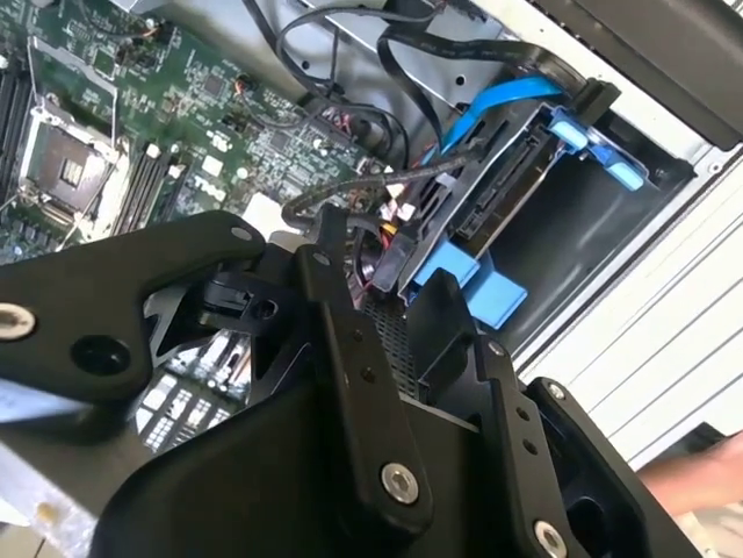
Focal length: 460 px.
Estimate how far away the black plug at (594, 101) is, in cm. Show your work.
True size ≈ 1.1 cm
Opposite edges: (580, 90), (605, 111)
Size in pixels = √((605 − 580)² + (111 − 90)²) = 33 px
Distance from the camera = focal length × true size / size in pixels = 460 × 1.1 / 33 = 15.3 cm
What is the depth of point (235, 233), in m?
0.106
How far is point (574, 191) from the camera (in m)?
0.275
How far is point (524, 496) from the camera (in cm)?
7.3
